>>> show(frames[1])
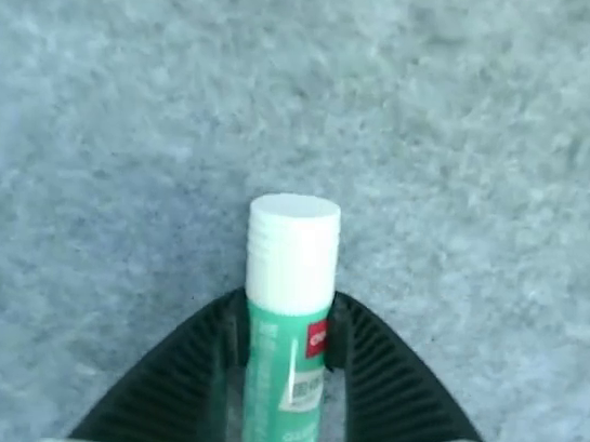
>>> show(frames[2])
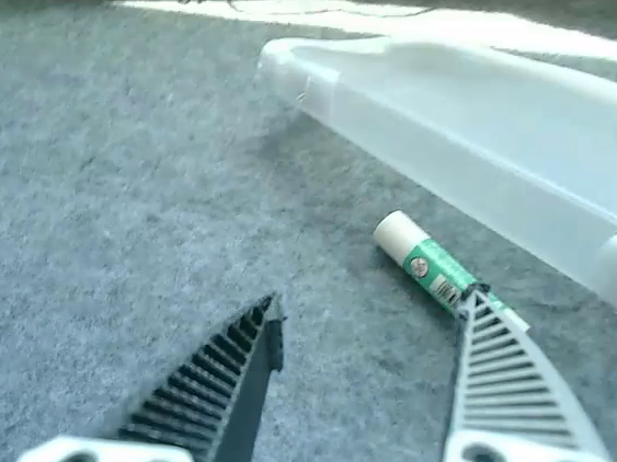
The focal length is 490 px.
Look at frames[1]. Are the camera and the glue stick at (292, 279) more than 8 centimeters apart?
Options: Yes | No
Yes

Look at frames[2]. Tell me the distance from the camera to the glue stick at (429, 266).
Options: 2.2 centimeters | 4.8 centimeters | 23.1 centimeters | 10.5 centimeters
23.1 centimeters

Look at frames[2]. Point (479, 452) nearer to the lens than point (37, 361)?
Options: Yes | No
Yes

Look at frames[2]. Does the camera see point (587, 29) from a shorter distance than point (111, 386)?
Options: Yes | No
No

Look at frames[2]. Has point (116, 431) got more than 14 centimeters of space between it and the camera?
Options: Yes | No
No

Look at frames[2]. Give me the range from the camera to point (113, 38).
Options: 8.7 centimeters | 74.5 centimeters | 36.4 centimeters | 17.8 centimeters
36.4 centimeters

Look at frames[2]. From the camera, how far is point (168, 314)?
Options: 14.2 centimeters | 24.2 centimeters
24.2 centimeters

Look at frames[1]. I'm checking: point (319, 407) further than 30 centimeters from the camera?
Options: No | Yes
No

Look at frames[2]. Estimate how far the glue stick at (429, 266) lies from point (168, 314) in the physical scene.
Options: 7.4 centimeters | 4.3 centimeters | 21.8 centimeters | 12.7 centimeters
12.7 centimeters

